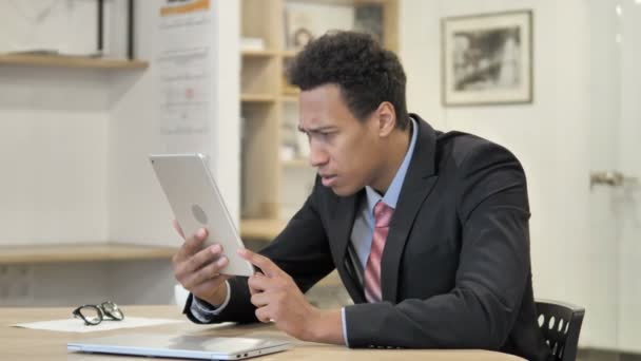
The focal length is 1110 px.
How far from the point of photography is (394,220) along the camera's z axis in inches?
88.8

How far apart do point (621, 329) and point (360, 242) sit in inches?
96.0

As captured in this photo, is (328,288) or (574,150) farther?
(328,288)

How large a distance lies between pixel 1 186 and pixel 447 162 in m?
2.98

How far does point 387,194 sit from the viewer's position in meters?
2.34

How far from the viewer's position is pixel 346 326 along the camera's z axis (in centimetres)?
196

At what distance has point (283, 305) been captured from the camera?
1942mm

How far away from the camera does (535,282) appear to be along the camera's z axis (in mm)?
4734

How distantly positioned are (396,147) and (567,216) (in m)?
2.48

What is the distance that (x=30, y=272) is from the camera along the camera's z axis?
4.85 m

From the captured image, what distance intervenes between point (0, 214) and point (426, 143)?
2931 mm

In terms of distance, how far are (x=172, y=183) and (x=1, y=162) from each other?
2.91 m

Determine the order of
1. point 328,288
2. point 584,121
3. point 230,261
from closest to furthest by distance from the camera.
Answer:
point 230,261
point 584,121
point 328,288

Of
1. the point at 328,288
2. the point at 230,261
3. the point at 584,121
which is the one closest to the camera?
the point at 230,261

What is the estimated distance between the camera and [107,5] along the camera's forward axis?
5016mm

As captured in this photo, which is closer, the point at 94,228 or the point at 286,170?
the point at 94,228

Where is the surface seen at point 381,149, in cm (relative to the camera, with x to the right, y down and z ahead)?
(13, -6, 230)

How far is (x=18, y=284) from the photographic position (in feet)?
15.8

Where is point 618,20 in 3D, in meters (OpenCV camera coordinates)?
(1.19, -0.64, 4.45)

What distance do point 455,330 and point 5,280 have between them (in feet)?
10.6

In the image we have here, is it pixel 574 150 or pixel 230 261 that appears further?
pixel 574 150

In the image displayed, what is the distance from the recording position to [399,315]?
1.96 meters

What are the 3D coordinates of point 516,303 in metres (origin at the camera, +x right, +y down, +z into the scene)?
(0.37, 0.23, 2.07)
